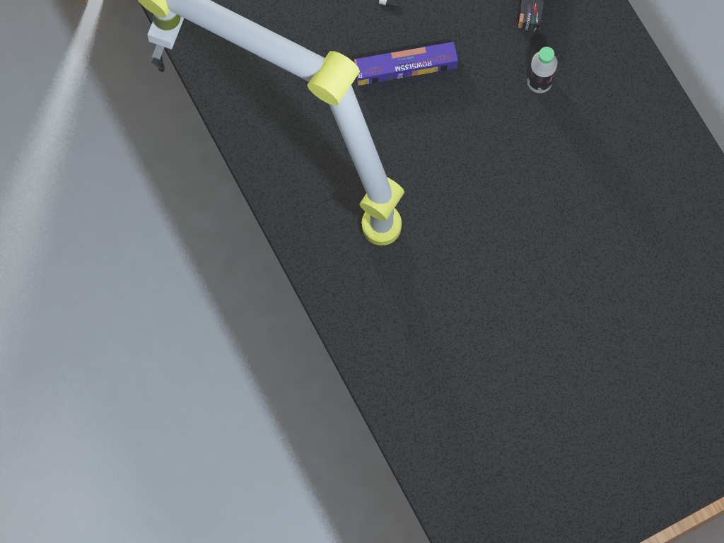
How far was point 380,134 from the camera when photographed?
3354 mm

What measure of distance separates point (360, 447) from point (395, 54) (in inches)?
40.23

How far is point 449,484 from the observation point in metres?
3.166

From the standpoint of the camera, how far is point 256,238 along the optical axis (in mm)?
4045

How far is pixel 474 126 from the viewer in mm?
3357

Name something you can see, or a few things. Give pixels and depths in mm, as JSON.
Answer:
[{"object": "bottle", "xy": [542, 70], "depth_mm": 3269}]

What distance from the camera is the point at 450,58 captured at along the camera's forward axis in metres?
3.354

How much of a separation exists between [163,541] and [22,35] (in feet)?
4.384

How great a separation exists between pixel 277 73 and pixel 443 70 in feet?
1.119

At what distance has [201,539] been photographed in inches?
151.72

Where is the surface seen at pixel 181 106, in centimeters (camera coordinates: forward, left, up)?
(413.7, 45.3, 41.4)

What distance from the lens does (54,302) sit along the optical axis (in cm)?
400.7

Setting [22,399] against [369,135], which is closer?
[369,135]

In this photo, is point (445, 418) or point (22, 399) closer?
point (445, 418)

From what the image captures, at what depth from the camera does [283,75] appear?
3.389 m

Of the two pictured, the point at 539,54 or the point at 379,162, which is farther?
the point at 539,54

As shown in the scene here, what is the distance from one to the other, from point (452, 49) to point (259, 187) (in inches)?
19.01

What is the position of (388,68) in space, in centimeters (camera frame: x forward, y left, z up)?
(334.9, -5.4, 41.2)
